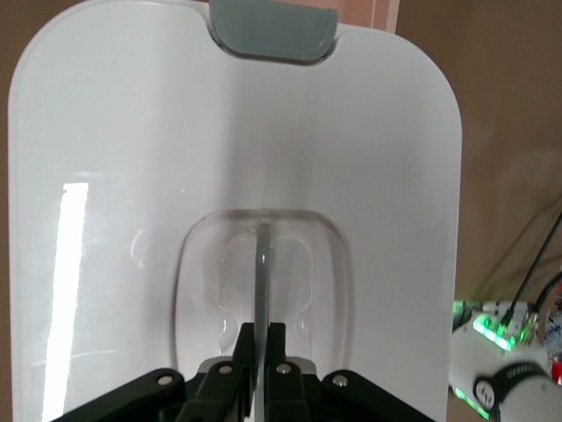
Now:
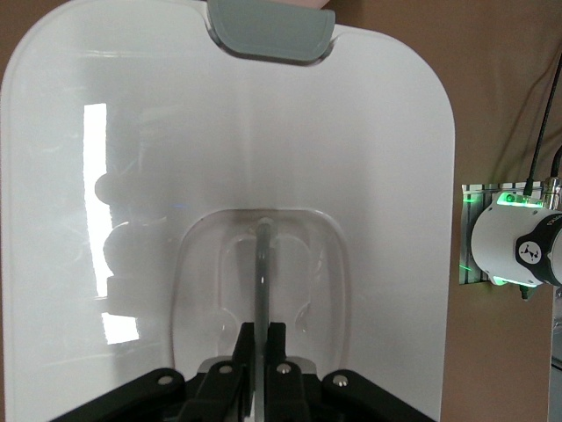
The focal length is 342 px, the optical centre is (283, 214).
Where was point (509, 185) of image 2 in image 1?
[492, 304]
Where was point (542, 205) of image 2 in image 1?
[512, 344]
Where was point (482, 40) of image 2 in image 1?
[491, 168]
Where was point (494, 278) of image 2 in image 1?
[457, 390]
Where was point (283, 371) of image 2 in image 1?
on the gripper
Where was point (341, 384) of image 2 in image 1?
on the gripper
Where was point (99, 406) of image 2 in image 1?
on the gripper
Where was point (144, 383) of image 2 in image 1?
on the gripper
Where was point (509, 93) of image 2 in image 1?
[511, 219]
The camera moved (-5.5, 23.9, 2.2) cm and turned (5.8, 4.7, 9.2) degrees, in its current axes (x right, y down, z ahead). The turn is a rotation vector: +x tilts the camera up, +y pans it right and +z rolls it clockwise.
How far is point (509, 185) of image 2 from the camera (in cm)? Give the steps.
In image 1: (492, 304)
Lens distortion: small
Without the rotation = (492, 304) rotated by (-5.8, -4.7, -9.2) degrees = (474, 305)
Parallax in y = 305 - 185 = 120 px
Pixels from centre = 305 - 214 = 91 px
Depth = (focal length * move down - pixels from centre * move ahead) / parallax = (342 * 23.9 - 91 * 2.2) / 120 = (8173.8 - 200.2) / 120 = 7973.6 / 120 = 66.4 cm
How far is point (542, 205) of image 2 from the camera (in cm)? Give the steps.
In image 1: (512, 344)
Lens distortion: small
Without the rotation = (512, 344) rotated by (-5.8, -4.7, -9.2) degrees = (501, 341)
Parallax in y = 341 - 205 = 136 px
Pixels from centre = 341 - 214 = 127 px
Depth = (focal length * move down - pixels from centre * move ahead) / parallax = (342 * 23.9 - 127 * 2.2) / 136 = (8173.8 - 279.4) / 136 = 7894.4 / 136 = 58.0 cm
